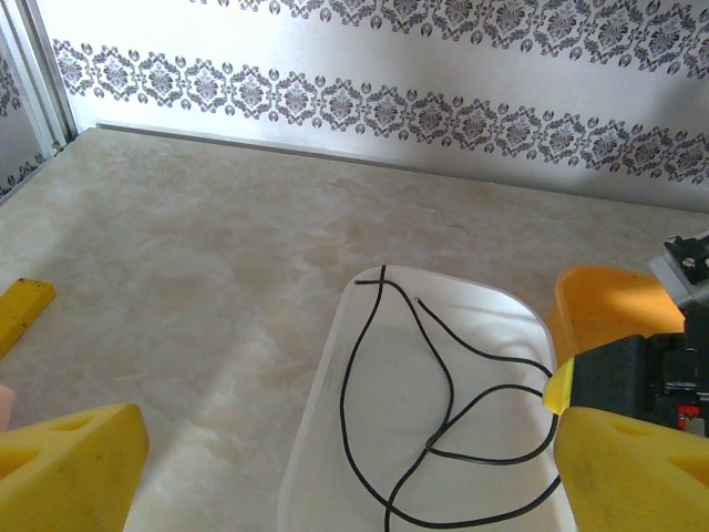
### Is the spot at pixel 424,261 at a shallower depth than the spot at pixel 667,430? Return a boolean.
false

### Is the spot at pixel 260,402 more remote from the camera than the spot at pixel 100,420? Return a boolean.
true

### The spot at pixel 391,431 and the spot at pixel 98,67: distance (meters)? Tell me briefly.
Roughly 0.58 m.

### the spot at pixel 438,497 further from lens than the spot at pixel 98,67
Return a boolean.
false

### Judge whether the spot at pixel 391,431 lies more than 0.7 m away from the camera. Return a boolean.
false

